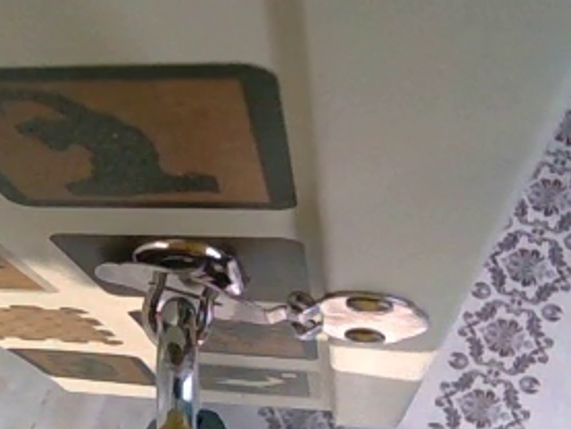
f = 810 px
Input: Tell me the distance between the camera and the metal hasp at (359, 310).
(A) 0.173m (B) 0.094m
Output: B
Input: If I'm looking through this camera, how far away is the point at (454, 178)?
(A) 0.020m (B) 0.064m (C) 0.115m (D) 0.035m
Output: B
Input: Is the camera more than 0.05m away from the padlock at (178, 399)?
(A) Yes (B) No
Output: A
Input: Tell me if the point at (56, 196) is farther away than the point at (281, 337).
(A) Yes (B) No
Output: B
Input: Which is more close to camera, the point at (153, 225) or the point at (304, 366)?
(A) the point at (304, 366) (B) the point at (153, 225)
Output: B
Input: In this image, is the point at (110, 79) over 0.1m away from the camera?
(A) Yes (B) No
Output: B
